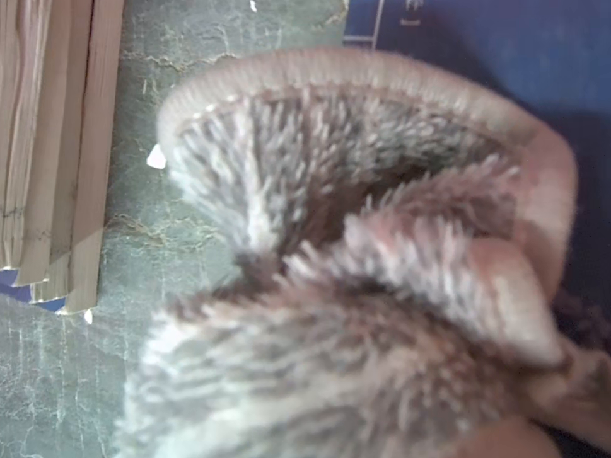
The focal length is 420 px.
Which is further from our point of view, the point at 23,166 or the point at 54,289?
the point at 54,289

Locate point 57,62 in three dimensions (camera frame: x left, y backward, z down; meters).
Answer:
(0.077, -0.144, -0.050)

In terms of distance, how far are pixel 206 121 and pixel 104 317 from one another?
4.85 inches

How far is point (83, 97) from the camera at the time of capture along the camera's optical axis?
0.16 m

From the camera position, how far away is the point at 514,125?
6.7cm

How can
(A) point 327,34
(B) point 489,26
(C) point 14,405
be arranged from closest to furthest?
1. (B) point 489,26
2. (A) point 327,34
3. (C) point 14,405

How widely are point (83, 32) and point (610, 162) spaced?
0.16 metres

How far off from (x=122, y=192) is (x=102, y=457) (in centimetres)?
9.1

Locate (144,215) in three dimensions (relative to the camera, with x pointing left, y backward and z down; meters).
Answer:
(0.055, -0.161, -0.006)

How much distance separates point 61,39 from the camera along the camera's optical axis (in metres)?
0.14

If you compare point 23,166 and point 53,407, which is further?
point 53,407

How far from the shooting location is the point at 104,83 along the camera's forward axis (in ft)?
0.54

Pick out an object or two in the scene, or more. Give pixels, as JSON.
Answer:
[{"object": "fluffy grey cloth", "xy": [347, 305]}]

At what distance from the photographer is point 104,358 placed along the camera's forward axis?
175mm

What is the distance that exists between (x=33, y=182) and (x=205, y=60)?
62 millimetres

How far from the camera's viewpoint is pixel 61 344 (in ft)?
0.62

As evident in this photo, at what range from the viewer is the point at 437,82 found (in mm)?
68

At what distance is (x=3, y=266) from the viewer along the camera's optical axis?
13.9 centimetres
